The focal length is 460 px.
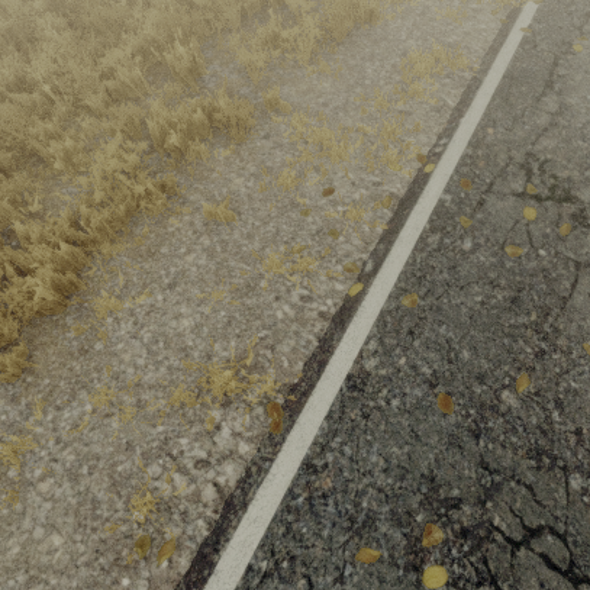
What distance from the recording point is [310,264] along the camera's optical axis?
4.14m

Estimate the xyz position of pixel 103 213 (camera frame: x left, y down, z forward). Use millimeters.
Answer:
(1826, -803, 4584)

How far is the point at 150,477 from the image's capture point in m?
3.43

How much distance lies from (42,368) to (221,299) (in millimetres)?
1459

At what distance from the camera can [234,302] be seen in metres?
4.01

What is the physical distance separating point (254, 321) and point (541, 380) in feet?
7.48

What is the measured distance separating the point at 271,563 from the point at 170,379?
1.50 m

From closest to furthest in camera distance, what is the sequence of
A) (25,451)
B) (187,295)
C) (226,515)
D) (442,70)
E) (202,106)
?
(226,515) → (25,451) → (187,295) → (202,106) → (442,70)

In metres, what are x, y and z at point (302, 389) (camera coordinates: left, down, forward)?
(-0.07, 0.69, 3.56)

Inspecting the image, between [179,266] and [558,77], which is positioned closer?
[179,266]

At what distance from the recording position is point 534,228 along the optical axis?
4.01m

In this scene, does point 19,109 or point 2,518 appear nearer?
point 2,518

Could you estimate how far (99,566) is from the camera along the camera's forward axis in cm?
321

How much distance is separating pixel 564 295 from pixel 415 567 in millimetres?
2347

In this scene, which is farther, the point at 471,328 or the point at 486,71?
the point at 486,71

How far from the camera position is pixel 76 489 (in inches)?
135

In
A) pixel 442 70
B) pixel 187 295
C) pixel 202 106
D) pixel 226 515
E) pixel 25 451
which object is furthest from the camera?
pixel 442 70

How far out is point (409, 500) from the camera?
307 cm

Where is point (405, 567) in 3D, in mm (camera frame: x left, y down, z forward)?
(-680, 1636, 2898)

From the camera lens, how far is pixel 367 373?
3.52m

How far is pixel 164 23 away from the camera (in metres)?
5.46

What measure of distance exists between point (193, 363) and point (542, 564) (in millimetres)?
2687

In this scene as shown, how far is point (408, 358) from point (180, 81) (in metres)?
4.19
